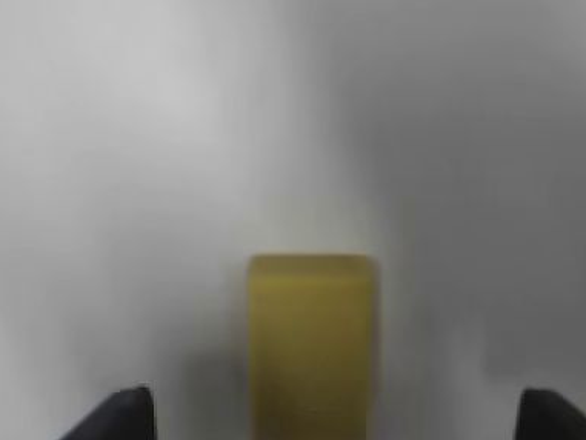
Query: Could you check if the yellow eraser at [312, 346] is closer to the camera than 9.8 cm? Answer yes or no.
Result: no
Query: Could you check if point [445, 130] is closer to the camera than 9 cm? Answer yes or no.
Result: no
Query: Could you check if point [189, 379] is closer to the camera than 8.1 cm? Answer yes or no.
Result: no
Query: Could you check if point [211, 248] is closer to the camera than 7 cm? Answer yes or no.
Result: no
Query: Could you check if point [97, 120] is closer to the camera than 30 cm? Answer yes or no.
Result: yes
